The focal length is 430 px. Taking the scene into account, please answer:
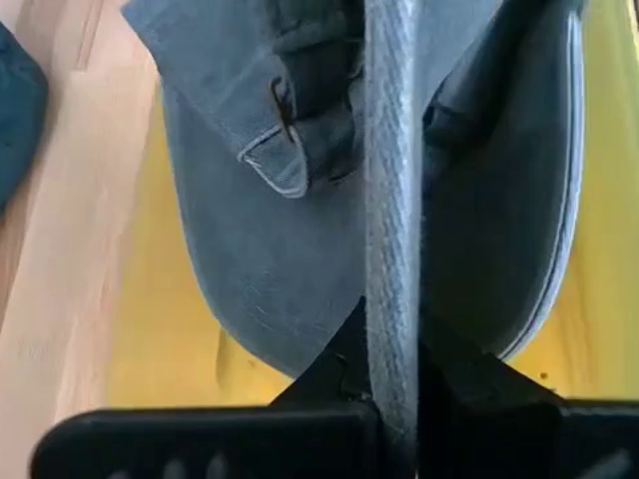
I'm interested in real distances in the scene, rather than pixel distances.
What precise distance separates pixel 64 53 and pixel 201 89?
0.219 metres

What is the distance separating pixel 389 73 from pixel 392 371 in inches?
1.84

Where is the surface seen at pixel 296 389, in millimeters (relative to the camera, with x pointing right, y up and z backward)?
(-3, -22, -63)

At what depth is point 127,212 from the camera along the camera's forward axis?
0.259 metres

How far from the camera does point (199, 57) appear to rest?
0.159m

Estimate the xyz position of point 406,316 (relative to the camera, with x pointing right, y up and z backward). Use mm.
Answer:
(14, -13, -70)

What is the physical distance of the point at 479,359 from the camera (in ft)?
0.227

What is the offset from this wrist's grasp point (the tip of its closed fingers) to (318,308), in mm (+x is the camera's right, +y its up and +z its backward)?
(-19, -5, -43)

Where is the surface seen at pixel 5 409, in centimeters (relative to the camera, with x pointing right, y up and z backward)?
(-16.3, -8.9, -23.7)

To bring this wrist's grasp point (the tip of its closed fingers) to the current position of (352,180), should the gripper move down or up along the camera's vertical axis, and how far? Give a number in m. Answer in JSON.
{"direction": "up", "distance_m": 0.039}

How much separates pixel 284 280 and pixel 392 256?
98mm

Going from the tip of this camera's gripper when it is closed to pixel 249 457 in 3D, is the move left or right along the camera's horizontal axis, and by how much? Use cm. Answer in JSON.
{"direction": "left", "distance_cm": 2.5}

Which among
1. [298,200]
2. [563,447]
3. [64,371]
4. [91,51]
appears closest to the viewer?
[563,447]

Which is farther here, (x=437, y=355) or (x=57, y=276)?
(x=57, y=276)

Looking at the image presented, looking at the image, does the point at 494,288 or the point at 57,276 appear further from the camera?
the point at 57,276

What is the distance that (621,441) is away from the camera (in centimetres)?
3.3

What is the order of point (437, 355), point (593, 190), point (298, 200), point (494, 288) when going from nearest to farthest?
point (437, 355)
point (494, 288)
point (298, 200)
point (593, 190)

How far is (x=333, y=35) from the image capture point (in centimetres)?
13.7

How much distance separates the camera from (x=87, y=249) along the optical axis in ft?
0.844

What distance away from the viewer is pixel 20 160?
27.2 cm

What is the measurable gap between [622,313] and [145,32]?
221 mm

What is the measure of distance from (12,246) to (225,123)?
0.194 m

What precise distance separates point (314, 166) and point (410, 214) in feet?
0.278

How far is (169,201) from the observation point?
25.5cm

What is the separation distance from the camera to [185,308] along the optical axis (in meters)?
0.231

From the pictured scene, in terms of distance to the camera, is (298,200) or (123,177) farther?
(123,177)

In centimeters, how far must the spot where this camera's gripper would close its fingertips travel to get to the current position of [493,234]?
4.8
